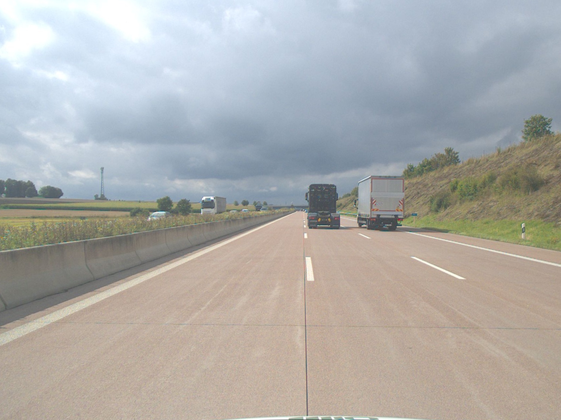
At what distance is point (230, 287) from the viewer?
11033 mm

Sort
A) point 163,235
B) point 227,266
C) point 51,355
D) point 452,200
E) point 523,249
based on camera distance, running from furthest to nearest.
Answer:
point 452,200
point 523,249
point 163,235
point 227,266
point 51,355

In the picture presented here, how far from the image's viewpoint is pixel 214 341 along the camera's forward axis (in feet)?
21.6

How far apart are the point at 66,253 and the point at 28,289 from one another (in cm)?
175

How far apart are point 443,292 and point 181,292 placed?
15.9ft

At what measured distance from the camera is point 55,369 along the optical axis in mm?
5492

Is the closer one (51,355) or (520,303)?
(51,355)

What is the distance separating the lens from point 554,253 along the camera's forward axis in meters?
20.1

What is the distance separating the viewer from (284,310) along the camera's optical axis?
8579 millimetres

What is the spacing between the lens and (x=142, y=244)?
16150 mm

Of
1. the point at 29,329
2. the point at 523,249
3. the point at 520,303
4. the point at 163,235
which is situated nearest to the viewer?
the point at 29,329

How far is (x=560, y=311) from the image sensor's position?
856cm

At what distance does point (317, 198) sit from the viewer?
157 ft

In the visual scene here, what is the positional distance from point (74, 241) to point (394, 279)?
22.3ft

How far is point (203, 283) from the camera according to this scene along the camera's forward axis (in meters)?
11.6

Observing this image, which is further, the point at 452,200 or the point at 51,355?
the point at 452,200

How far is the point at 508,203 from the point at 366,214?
12.2m

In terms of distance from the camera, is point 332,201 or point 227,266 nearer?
point 227,266

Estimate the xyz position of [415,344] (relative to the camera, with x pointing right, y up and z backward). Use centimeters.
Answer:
(154, -148, -643)

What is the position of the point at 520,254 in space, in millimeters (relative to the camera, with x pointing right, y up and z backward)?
(8347, -1489, -19344)

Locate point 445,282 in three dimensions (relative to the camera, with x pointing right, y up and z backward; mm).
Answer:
(3519, -1472, -11918)

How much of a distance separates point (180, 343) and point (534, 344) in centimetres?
409

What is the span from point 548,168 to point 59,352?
166 ft
